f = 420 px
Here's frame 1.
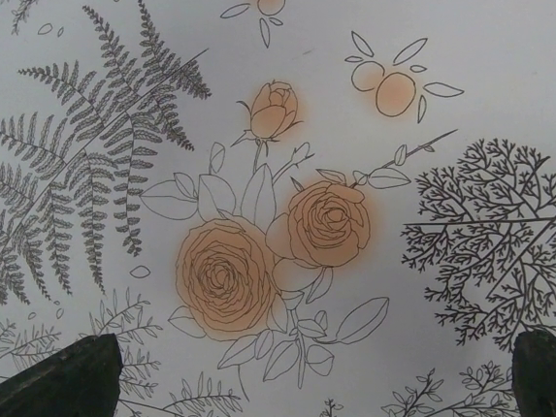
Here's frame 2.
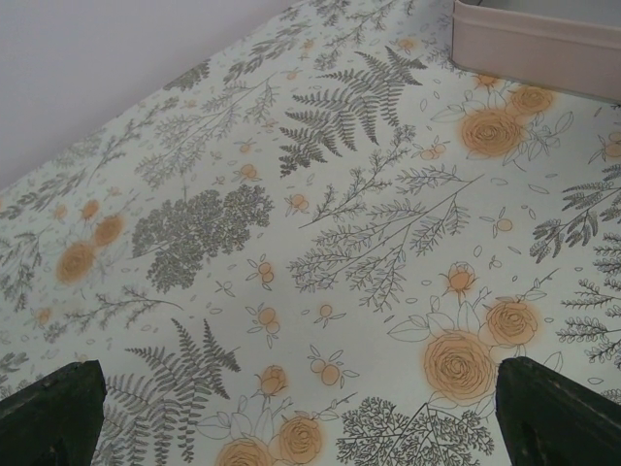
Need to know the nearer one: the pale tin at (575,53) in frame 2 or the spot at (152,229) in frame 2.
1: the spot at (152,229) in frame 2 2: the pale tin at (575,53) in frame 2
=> 2
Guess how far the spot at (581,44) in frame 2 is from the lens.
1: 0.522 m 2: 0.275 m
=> 2
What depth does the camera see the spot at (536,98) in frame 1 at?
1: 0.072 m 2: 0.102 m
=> 2
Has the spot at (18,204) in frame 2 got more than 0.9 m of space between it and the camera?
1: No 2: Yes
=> 1
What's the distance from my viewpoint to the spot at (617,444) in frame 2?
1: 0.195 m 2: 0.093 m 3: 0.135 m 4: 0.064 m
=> 4
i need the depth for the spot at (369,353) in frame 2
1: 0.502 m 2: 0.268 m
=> 2
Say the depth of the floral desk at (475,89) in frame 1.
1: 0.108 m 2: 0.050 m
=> 1
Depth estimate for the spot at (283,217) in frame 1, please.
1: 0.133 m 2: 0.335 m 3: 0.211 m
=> 1
